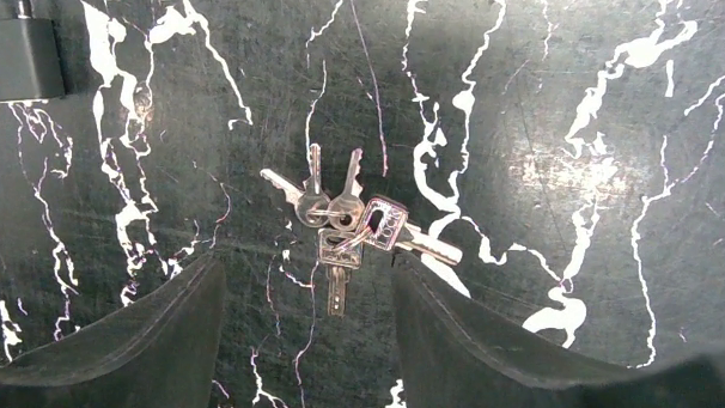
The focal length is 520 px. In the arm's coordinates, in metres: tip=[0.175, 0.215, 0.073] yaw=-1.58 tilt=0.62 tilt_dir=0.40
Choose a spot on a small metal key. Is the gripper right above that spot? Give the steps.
Small metal key: at (345, 206)
Where the gripper would land: (329, 198)
Offset right in the picture ~ 0.006 m
Offset up in the picture ~ -0.003 m
Picture right, in the arm's axes = (cos(yaw), sin(yaw)) = (cos(-1.58), sin(-1.58)) = (-0.009, -1.000)
Picture up, in the arm's axes = (-sin(yaw), cos(yaw)) = (1.000, -0.009)
Move = offset right * picture right + offset up * picture up = 0.006 * (-0.009, -1.000) + (-0.003) * (1.000, -0.009) = (-0.003, -0.006) m
Goal = tip + move = (0.175, 0.215) + (-0.003, -0.006) = (0.172, 0.209) m
Length of the move = sqrt((-0.003)**2 + (-0.006)**2) = 0.007 m
Lined up (within 0.02 m)? 0.007 < 0.02, so yes
